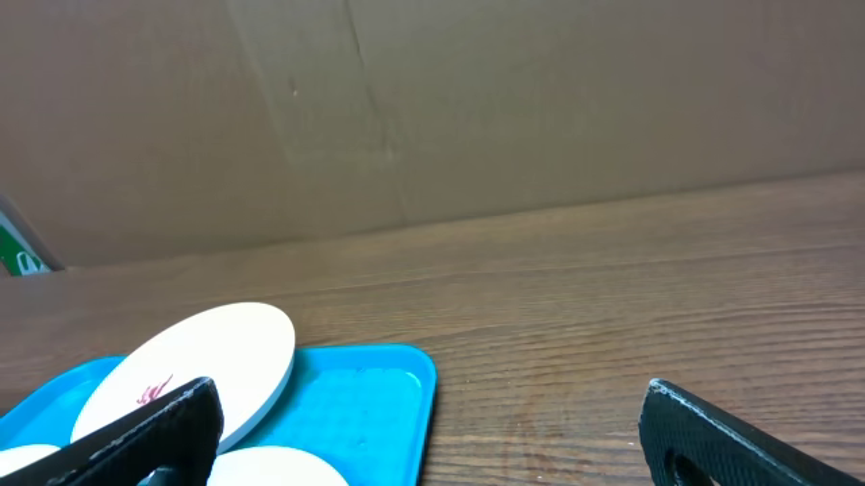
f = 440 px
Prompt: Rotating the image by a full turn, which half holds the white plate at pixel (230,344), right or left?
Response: Left.

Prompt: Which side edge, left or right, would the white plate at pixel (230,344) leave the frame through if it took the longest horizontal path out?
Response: Right.

